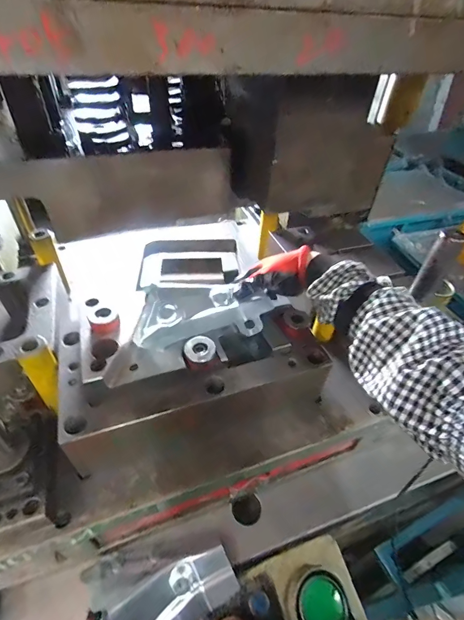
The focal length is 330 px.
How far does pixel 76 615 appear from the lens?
1.509 feet

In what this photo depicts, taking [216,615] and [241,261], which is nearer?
[216,615]

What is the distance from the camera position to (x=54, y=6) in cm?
12.5

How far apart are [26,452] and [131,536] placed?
217mm

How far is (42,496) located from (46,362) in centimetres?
16.5

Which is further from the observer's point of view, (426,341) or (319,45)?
(426,341)

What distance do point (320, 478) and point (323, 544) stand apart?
11.7 centimetres

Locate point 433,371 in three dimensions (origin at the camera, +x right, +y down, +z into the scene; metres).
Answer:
(0.175, 0.054, 0.290)

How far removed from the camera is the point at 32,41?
0.425 ft

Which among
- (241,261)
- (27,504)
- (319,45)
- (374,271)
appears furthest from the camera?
(374,271)

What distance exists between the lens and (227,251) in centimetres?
92.5

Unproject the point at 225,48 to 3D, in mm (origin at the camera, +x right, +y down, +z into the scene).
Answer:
(-3, -119, 152)

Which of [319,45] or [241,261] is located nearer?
[319,45]

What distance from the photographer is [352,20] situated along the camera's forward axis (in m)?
0.162

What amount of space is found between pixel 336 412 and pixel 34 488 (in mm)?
430

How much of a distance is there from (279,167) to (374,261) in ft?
3.211

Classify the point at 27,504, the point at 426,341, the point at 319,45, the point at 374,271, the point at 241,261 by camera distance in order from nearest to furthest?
the point at 319,45 → the point at 426,341 → the point at 27,504 → the point at 241,261 → the point at 374,271

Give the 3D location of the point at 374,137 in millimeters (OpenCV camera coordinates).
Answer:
(136, -165, 319)

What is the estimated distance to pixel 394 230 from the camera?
7.199 feet

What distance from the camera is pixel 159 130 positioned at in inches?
10.92

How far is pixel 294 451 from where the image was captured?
20.45 inches

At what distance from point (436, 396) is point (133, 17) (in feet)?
1.065

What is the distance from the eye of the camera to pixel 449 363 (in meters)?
0.281
